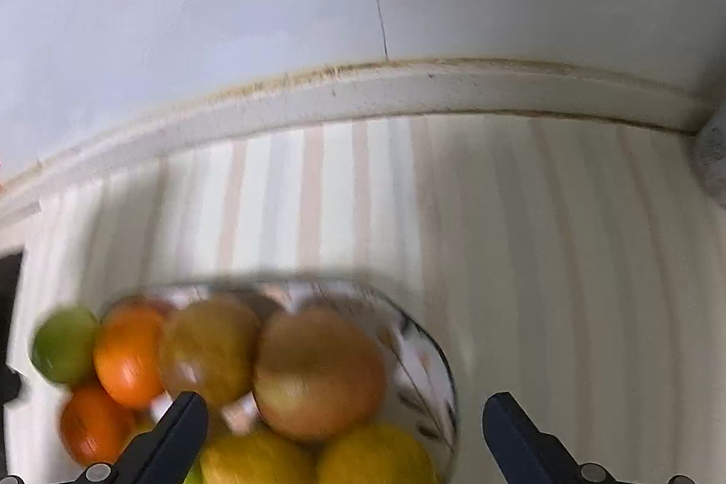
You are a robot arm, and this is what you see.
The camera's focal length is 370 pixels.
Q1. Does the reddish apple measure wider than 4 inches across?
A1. no

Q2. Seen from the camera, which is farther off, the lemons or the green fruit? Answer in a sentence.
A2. Of the two, the lemons and the green fruit, the farther is the green fruit.

